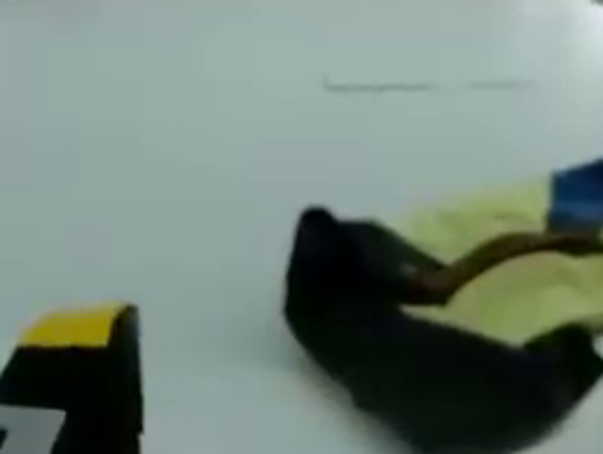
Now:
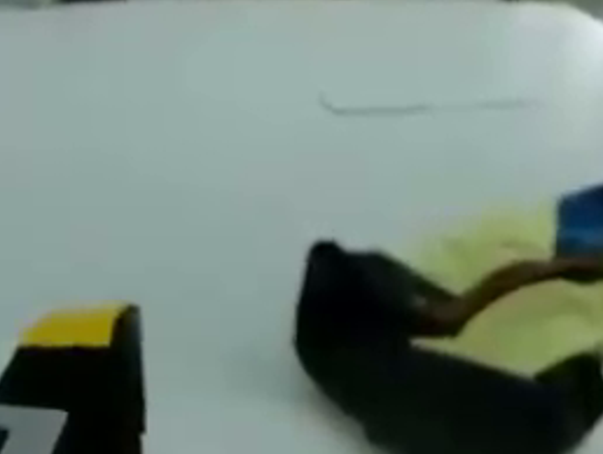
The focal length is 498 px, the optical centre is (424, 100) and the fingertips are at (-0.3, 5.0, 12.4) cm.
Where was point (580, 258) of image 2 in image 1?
[573, 231]
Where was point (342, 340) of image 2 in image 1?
[332, 307]
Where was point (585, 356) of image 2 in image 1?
[574, 327]
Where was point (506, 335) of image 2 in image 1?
[495, 305]
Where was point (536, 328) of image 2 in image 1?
[526, 299]
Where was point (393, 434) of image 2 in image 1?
[382, 401]
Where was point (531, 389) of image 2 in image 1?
[519, 358]
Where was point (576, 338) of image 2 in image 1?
[566, 308]
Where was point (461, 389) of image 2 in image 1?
[451, 358]
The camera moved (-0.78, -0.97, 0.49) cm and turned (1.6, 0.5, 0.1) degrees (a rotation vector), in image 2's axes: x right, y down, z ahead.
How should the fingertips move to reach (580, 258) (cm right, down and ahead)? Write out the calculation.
Same point in image 1: (573, 231)
Lens distortion: too large to triangulate
Depth by eye ≈ 32.8 cm
Right of the camera ≈ 11.1 cm
Down from the camera ≈ 11.2 cm
From the fingertips = (right, down, depth) − fingertips = (11.1, 11.2, 32.8) − (-0.3, 5.0, 12.4) = (11.4, 6.2, 20.4) cm
Is that point where the fingertips would close? no
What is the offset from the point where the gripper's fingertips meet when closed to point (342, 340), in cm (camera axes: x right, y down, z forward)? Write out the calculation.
Same point in image 1: (332, 307)
Lens distortion: too large to triangulate
Depth by eye ≈ 24.2 cm
Right of the camera ≈ -4.4 cm
Down from the camera ≈ 12.8 cm
From the fingertips = (right, down, depth) − fingertips = (-4.4, 12.8, 24.2) − (-0.3, 5.0, 12.4) = (-4.1, 7.8, 11.8) cm
Is that point where the fingertips would close? no
